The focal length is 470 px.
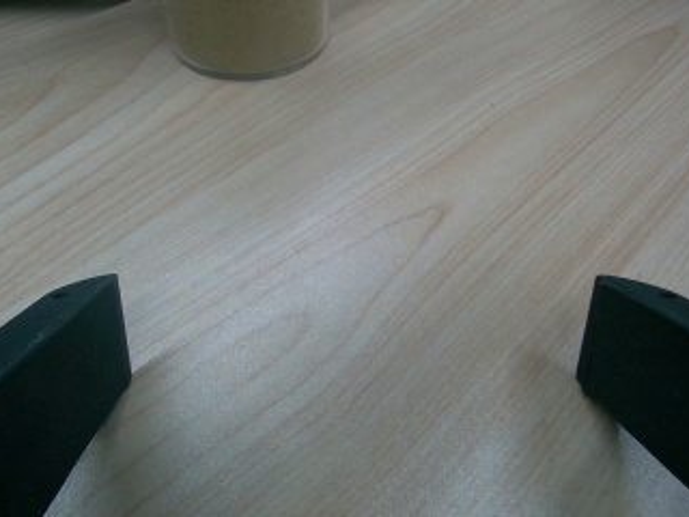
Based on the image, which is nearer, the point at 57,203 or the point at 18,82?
the point at 57,203

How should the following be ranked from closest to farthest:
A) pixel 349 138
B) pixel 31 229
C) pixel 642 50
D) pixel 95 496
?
pixel 95 496, pixel 31 229, pixel 349 138, pixel 642 50

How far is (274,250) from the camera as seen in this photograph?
9.7 cm

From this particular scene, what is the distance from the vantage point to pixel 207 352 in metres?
0.082

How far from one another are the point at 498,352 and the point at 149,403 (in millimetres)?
62

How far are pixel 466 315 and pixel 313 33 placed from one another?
0.309 feet

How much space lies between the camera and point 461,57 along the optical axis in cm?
14.6

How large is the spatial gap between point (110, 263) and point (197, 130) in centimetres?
4.4

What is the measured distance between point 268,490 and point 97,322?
0.035 m

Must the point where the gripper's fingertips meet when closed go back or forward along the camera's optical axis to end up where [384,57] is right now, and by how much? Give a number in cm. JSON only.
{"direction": "forward", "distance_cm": 3.0}

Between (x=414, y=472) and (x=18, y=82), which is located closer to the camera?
(x=414, y=472)

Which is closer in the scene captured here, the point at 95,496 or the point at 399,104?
the point at 95,496

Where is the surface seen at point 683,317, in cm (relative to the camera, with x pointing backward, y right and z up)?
(-6.0, 4.2, -0.7)

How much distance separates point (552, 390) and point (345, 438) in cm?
3.7

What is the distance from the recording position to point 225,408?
7.6cm

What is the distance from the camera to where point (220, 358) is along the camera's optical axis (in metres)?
0.082

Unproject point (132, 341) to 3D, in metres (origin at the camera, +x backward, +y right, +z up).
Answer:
(-0.083, -0.039, -0.015)

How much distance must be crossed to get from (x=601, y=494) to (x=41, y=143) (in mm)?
139

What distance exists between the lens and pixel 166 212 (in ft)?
0.334

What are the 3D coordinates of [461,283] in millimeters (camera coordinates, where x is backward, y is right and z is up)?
(-95, 23, -5)

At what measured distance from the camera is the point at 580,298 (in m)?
0.094

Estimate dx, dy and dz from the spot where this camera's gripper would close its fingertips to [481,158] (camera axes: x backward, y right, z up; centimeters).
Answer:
(-0.4, 3.2, 3.2)

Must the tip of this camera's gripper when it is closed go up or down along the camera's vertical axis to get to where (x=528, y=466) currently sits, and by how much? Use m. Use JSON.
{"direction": "down", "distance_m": 0.025}

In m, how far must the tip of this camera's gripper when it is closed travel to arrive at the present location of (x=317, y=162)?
0.032

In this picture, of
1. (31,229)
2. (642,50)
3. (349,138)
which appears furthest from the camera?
(642,50)

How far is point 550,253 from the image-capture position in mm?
101

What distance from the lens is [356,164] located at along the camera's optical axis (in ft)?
0.375
